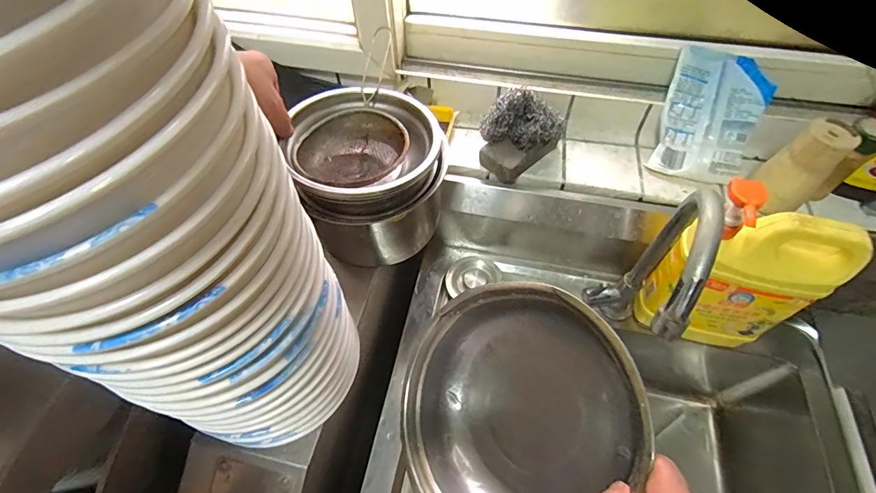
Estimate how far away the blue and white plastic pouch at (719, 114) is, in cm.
51.2
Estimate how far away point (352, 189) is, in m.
0.397
